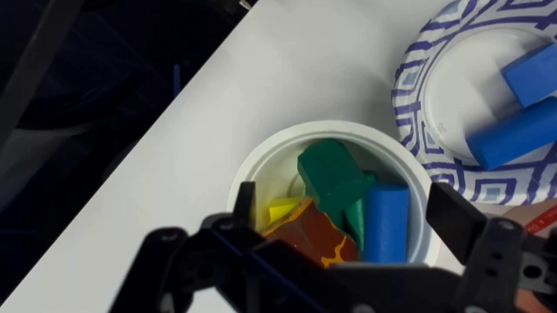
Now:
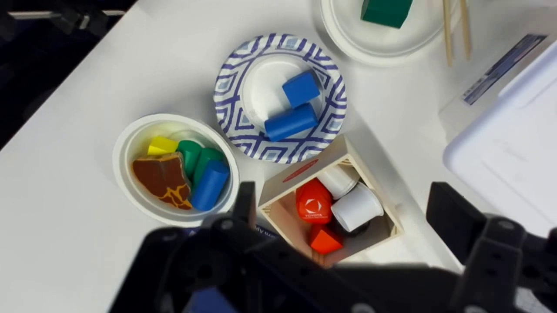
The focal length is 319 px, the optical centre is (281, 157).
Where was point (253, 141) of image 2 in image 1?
[453, 172]
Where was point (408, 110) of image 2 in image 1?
out of view
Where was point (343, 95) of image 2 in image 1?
out of view
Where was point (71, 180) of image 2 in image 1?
hidden
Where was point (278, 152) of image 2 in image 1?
[503, 186]
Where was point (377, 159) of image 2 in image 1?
out of view
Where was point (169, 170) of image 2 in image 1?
[319, 229]
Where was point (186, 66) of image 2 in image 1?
[334, 70]
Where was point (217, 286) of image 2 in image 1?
on the gripper
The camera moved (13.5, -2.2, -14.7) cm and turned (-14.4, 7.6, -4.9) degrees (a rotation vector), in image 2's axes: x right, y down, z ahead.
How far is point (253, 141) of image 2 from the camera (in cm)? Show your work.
Same point in image 1: (453, 172)
Lens distortion: small
Without the rotation = (453, 172) rotated by (14.4, -7.6, 4.9) degrees = (405, 105)
Disparity in x = 405 - 253 = 152 px
Pixels from centre = 405 - 281 = 124 px
Depth = (focal length * move right - pixels from centre * move ahead) / disparity = (319 * 13.5 - 124 * (-14.7)) / 152 = (4306.5 - (-1822.8)) / 152 = 6129.3 / 152 = 40.3 cm
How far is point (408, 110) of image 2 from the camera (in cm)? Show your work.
Same point in image 1: out of view, so can't triangulate
Depth by eye: about 39.2 cm
